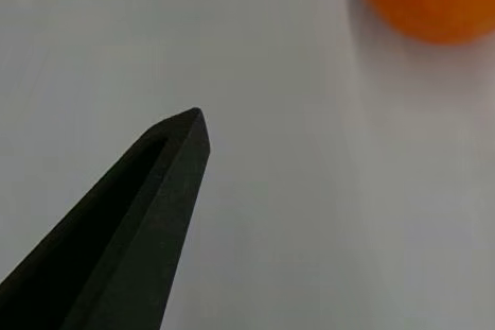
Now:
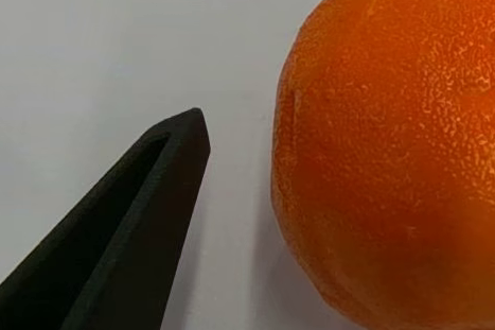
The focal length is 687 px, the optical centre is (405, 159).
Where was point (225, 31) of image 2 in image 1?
out of view
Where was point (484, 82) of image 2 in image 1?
out of view
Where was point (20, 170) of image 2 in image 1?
out of view
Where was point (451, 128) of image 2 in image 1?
out of view
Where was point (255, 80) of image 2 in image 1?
out of view
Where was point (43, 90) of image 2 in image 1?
out of view
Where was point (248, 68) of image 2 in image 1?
out of view
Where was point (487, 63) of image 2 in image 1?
out of view
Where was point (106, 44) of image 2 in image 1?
out of view
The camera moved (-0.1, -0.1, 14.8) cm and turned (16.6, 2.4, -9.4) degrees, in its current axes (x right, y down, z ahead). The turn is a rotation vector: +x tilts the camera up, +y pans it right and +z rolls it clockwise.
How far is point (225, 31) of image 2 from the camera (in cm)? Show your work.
In image 1: out of view, so can't triangulate
Depth by eye ≈ 19.4 cm
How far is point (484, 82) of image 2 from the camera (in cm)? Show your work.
In image 1: out of view, so can't triangulate
Depth by eye ≈ 10.2 cm
